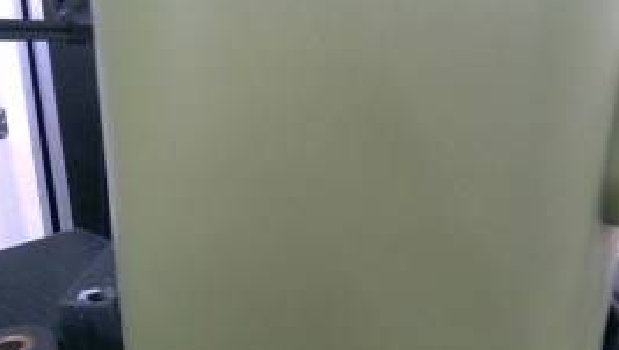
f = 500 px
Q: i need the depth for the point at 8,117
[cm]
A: About 162.7 cm
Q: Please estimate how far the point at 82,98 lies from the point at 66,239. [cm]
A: About 163.7 cm
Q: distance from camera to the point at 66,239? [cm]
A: About 29.7 cm
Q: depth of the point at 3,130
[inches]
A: About 63.9 in
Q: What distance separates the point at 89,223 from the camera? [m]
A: About 1.844 m
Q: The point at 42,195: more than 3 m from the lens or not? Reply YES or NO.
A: NO
